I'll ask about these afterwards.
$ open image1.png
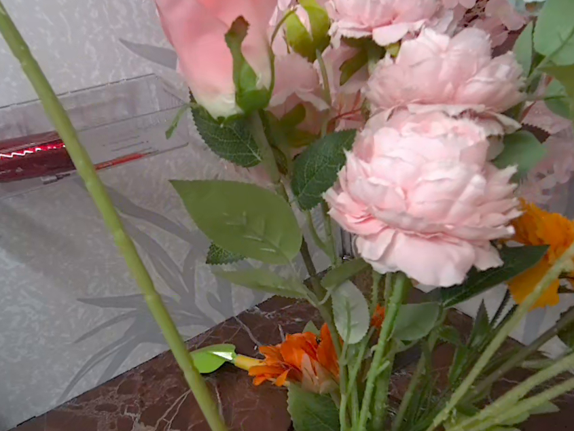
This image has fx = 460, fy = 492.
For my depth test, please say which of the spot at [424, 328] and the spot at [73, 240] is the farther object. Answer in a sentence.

Between the spot at [424, 328] and the spot at [73, 240], the one lying at greater depth is the spot at [73, 240].

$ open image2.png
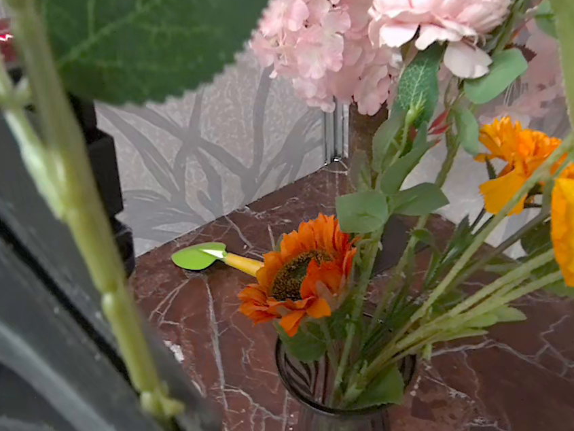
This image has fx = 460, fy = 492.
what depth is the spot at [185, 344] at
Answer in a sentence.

Along the camera's viewing axis, the spot at [185, 344] is 606 millimetres out.

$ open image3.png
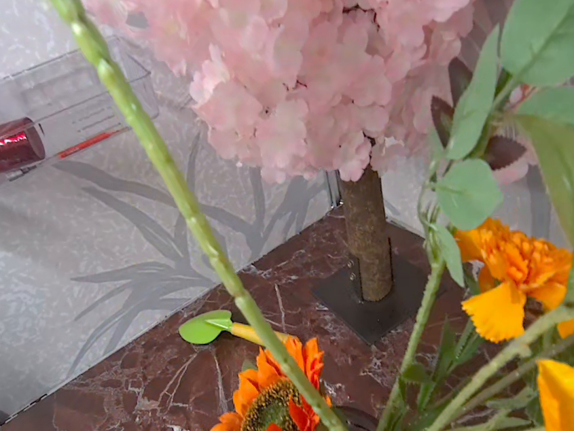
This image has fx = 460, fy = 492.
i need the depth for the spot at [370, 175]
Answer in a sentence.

The spot at [370, 175] lies at roughly 563 millimetres from the camera.

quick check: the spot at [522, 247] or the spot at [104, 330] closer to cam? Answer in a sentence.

In this photo, of the spot at [522, 247] and the spot at [104, 330], the one closer to the camera is the spot at [522, 247].

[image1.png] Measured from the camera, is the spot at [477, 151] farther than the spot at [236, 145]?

No

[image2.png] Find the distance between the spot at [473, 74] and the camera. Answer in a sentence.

The range from the camera to the spot at [473, 74] is 272 millimetres.

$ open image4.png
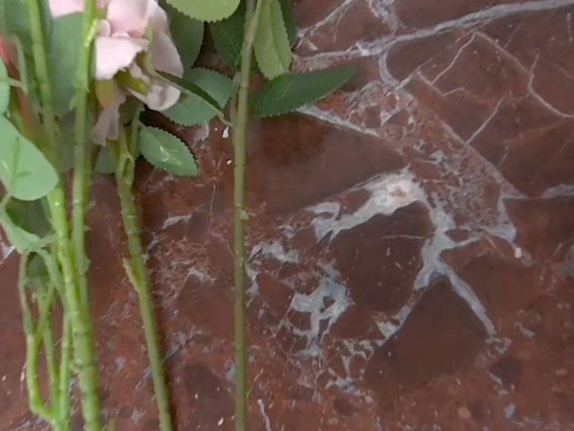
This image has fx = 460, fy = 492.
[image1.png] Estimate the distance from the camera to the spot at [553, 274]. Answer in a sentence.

Seen from the camera, the spot at [553, 274] lies at a depth of 192 millimetres.

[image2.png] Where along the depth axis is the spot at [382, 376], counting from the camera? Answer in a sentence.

The spot at [382, 376] appears at a camera distance of 309 millimetres.

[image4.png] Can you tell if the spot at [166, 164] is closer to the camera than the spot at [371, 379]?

No

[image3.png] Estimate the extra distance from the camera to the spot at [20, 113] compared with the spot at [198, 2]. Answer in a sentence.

The depth of the spot at [20, 113] exceeds that of the spot at [198, 2] by 256 millimetres.

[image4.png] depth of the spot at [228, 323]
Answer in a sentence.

As far as I can tell, the spot at [228, 323] is 203 millimetres from the camera.

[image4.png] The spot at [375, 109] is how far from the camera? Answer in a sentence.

Looking through the camera, the spot at [375, 109] is about 230 millimetres away.

